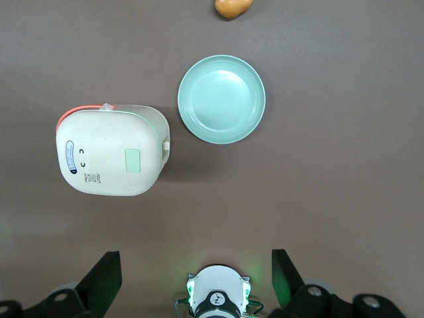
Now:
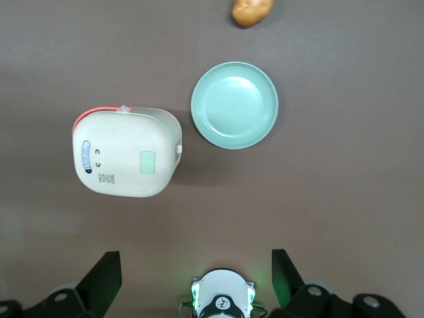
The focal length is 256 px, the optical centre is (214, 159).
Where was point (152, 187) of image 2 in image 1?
[139, 186]
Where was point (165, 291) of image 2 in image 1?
[160, 288]
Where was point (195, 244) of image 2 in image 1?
[188, 240]
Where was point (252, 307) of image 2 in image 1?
[247, 302]
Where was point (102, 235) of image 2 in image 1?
[94, 235]
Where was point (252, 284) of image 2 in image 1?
[247, 279]
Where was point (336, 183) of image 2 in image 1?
[327, 175]
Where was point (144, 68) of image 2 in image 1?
[128, 65]
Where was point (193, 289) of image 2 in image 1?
[189, 286]
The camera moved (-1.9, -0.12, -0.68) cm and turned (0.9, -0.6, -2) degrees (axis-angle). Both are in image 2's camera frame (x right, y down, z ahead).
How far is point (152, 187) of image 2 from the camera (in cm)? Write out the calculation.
In image 1: (139, 186)
Lens distortion: small
With the camera's turn undone = (139, 186) rotated by (-0.9, 0.6, 2) degrees = (141, 187)
Parallax in x = 141 - 152 = -11 px
Pixels from centre = 141 - 214 = -73 px
Depth = (focal length * move right - pixels from centre * move ahead) / parallax = (256 * (-1.9) - (-73) * (-0.68)) / (-11) = (-486.4 - 49.64) / (-11) = -536.04 / (-11) = 48.7 cm
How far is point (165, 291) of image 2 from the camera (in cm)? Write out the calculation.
In image 1: (160, 288)
Lens distortion: small
With the camera's turn undone = (160, 288) rotated by (-0.9, 0.6, 2) degrees = (158, 291)
Parallax in x = 158 - 165 = -7 px, too small to triangulate
Depth ≈ 78.1 cm
